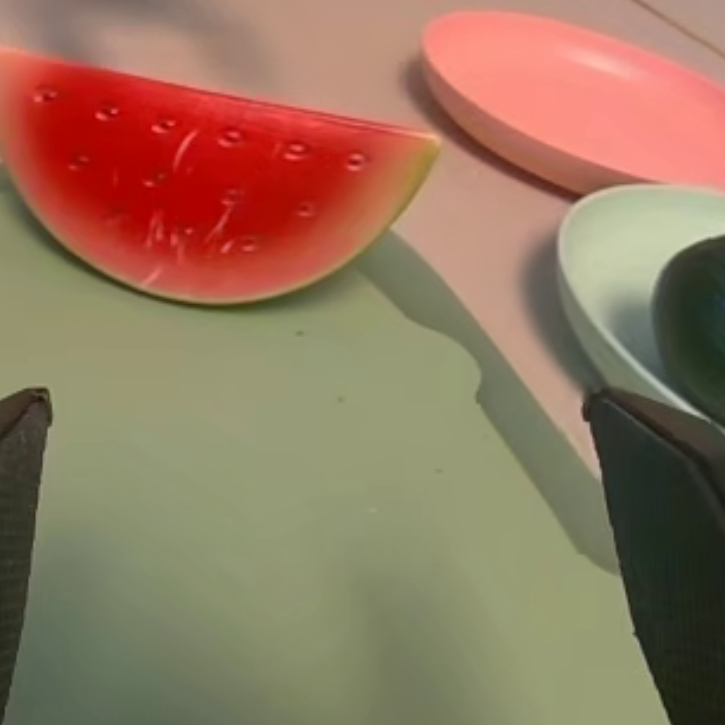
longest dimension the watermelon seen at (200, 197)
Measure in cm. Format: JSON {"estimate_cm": 11.5}
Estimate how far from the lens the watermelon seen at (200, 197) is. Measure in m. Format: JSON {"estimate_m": 0.276}
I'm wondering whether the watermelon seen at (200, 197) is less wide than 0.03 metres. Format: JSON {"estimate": false}
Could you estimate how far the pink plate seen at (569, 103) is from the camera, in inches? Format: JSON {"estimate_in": 19.4}
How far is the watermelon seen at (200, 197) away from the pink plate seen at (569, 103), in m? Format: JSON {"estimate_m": 0.300}
